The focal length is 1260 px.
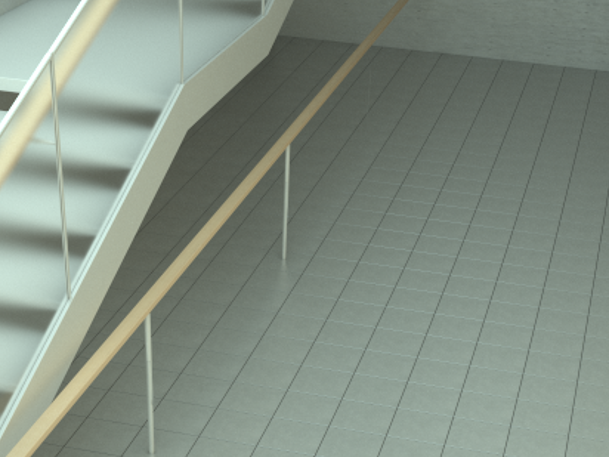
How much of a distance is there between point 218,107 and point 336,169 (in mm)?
1853

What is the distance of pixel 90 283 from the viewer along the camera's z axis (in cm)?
578

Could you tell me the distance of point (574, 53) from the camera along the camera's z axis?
45.5 ft

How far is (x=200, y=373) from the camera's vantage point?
24.3 feet

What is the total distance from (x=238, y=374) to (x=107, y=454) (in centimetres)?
114

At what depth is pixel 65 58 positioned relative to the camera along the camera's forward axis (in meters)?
5.36

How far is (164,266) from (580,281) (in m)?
2.86

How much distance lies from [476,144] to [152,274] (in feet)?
12.8

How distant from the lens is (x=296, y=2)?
1443 cm

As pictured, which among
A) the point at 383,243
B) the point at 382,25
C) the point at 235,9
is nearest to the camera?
the point at 235,9

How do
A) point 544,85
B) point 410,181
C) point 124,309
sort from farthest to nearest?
point 544,85
point 410,181
point 124,309

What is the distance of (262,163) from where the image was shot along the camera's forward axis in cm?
818

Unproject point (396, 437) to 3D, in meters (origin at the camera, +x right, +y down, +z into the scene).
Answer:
(0.51, 1.12, 6.81)

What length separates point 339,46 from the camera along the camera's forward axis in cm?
1428

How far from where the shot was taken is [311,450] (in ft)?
21.8

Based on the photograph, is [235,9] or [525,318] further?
[525,318]

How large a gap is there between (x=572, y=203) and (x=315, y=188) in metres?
2.03

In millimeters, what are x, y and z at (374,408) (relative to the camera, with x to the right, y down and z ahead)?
(397, 1004, 7090)

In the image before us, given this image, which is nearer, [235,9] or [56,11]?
[235,9]

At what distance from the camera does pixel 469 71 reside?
1360cm

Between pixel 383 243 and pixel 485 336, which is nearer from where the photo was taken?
pixel 485 336

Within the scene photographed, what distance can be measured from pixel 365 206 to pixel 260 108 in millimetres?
2483

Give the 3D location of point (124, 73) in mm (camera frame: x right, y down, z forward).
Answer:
(-808, -663, 6015)
